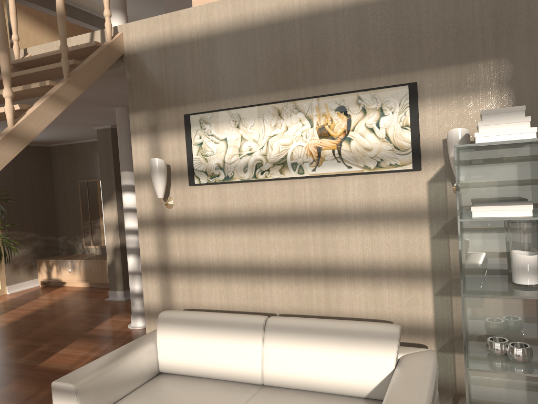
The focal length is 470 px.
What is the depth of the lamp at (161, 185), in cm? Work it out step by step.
Endpoints: (157, 158), (166, 207)
Physical size ≈ 35.2 cm
Size in the image = √((166 − 157)² + (207 − 158)²) = 50 px
Distance from the camera = focal length × physical size / size in the image = 470 × 35.2 / 50 = 330.9 cm
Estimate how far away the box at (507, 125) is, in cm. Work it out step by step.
Endpoints: (477, 126), (530, 121)
Physical size ≈ 23.3 cm
Size in the image = √((530 − 477)² + (126 − 121)²) = 53 px
Distance from the camera = focal length × physical size / size in the image = 470 × 23.3 / 53 = 206.6 cm
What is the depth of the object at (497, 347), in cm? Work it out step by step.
Endpoints: (486, 342), (508, 342)
Physical size ≈ 10.4 cm
Size in the image = 508 − 486 = 22 px
Distance from the camera = focal length × physical size / size in the image = 470 × 10.4 / 22 = 222.2 cm
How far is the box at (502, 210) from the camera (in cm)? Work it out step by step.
Endpoints: (471, 210), (533, 208)
Physical size ≈ 27.2 cm
Size in the image = √((533 − 471)² + (210 − 208)²) = 62 px
Distance from the camera = focal length × physical size / size in the image = 470 × 27.2 / 62 = 206.2 cm
